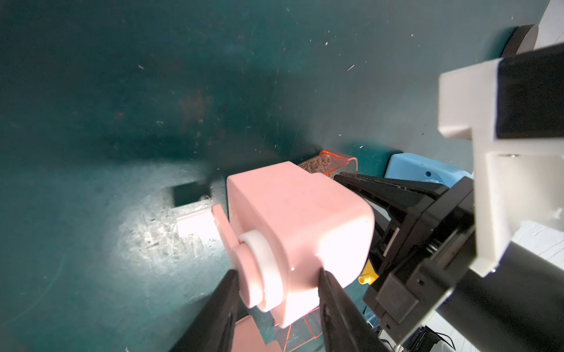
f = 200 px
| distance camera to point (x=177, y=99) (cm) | 10.2 |
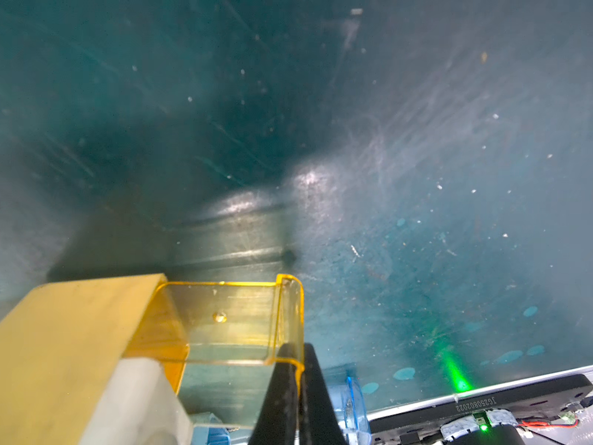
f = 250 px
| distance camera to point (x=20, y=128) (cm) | 6.6 |
